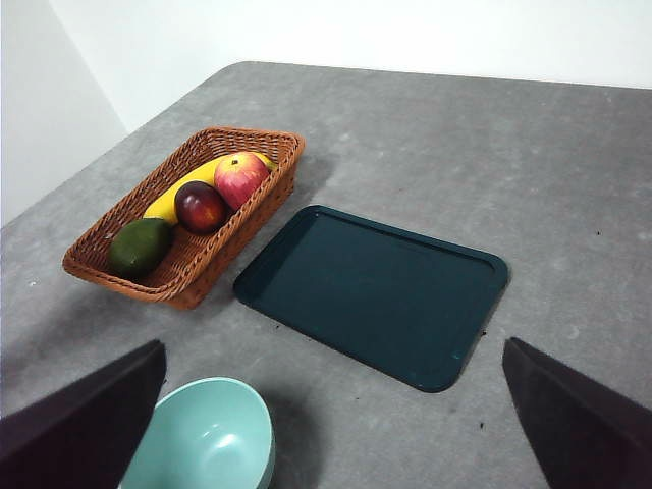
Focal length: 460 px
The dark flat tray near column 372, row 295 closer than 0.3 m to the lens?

No.

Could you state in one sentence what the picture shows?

The picture shows a grey tabletop with a basket of fruit, an empty dark tray and a light teal bowl, viewed between two dark gripper fingers.

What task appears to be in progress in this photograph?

The gripper appears to be set up to pick and place fruit among the containers on the table.

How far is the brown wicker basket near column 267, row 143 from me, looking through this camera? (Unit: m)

0.66

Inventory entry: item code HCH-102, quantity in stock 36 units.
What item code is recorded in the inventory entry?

The recorded item code is HCH-102.

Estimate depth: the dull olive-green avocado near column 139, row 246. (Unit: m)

0.55

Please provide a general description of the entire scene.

A brown wicker basket holding a yellow fruit, a red apple, a dark maroon fruit and a dark green fruit rests on a grey surface. Beside it lies an empty dark tray, and a light teal bowl stands in the foreground. Two dark gripper fingers are visible at the lower left and lower right edges.

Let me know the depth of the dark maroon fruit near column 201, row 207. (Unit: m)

0.57

